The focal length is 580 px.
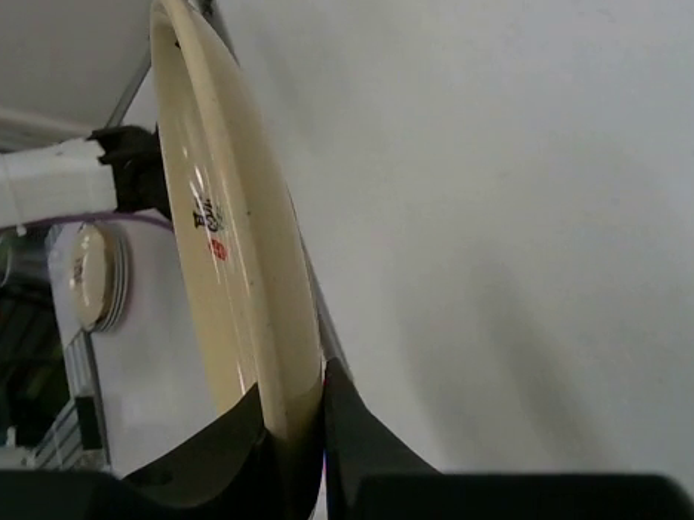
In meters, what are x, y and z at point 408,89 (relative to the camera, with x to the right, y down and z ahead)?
(0.051, -0.141, 0.494)

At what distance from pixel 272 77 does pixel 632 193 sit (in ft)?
1.343

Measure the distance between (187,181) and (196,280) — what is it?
39mm

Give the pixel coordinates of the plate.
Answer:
(230, 224)

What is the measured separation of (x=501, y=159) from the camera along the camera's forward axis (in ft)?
1.386

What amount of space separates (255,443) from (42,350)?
3.404 m

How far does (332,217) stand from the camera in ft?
1.788

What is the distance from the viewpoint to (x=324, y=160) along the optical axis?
0.561m

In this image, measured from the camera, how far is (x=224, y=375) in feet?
0.708

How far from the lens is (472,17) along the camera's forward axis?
17.89 inches

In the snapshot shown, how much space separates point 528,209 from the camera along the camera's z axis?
0.404 m

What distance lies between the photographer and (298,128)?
595 mm

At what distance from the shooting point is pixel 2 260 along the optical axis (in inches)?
39.58

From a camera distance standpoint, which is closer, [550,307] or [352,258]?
[550,307]

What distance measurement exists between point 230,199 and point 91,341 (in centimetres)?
93.4

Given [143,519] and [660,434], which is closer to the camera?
[143,519]

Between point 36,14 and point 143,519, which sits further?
point 36,14

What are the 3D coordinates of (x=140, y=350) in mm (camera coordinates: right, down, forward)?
(-292, 128, 807)
